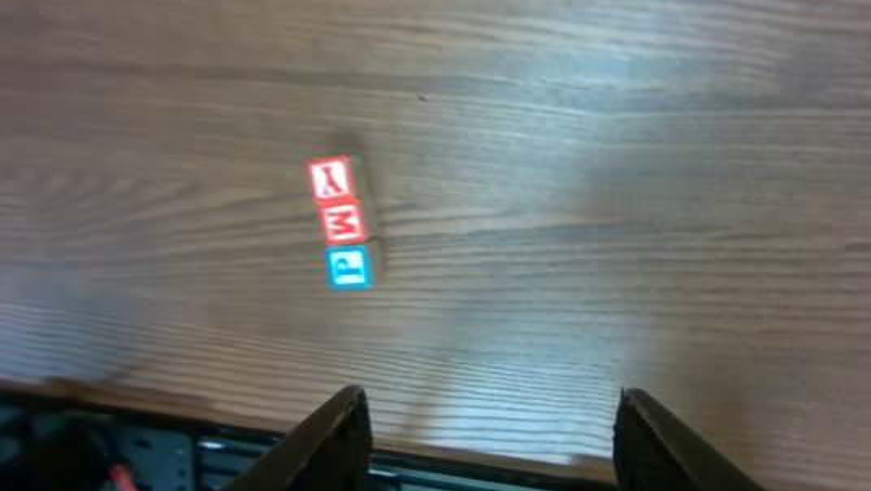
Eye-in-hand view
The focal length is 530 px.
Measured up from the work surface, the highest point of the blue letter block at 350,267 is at 30 millimeters.
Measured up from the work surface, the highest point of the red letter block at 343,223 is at 30 millimeters.
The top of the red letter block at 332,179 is 31 millimeters above the work surface.
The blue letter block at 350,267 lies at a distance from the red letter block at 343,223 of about 32 millimeters.
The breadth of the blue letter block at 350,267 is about 32 millimeters.
